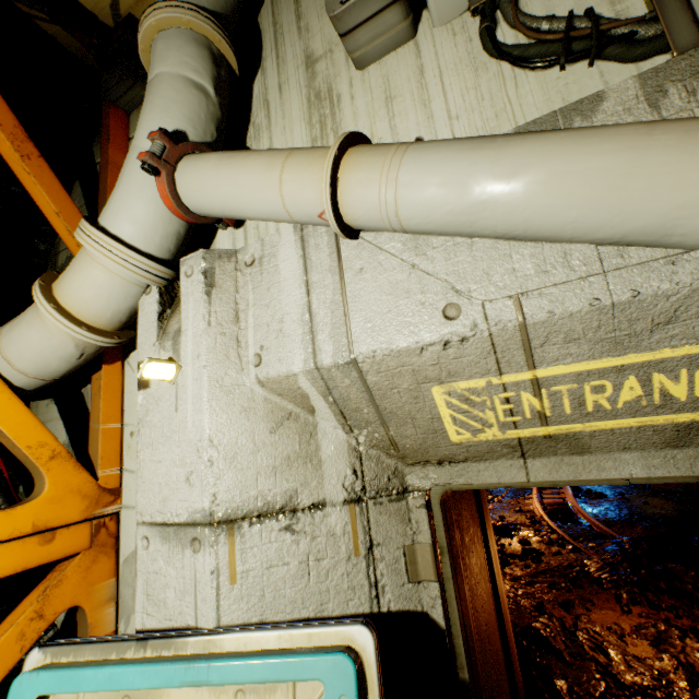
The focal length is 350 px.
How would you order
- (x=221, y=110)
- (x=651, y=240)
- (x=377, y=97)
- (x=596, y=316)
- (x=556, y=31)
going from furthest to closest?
(x=221, y=110) → (x=377, y=97) → (x=556, y=31) → (x=596, y=316) → (x=651, y=240)

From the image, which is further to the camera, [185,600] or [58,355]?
[58,355]

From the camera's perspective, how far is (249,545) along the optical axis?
183 cm

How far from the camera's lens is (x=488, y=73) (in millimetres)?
1913

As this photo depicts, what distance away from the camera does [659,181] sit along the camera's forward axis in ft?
3.22

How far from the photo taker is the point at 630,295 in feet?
4.09

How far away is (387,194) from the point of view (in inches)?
56.5

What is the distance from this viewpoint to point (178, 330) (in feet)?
7.15

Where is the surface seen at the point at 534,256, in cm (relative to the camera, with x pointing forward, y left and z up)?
(141, -75, 38)

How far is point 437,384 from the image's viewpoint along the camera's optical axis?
168cm

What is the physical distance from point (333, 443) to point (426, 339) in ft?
2.85

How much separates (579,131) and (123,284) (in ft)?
8.07

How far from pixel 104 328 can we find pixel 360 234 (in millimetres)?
1839

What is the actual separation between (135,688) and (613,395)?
230cm

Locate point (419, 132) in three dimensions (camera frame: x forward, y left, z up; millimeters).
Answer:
(2057, -415, 1276)

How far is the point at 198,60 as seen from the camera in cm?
224

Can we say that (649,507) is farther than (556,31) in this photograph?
Yes

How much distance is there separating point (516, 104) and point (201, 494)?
264 centimetres

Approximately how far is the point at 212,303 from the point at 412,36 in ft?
6.71

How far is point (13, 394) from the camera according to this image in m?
2.37

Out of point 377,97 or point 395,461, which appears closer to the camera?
point 395,461

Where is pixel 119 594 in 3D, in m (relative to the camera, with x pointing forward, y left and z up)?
(2.69, 1.77, -1.89)

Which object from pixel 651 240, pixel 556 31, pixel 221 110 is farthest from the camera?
pixel 221 110
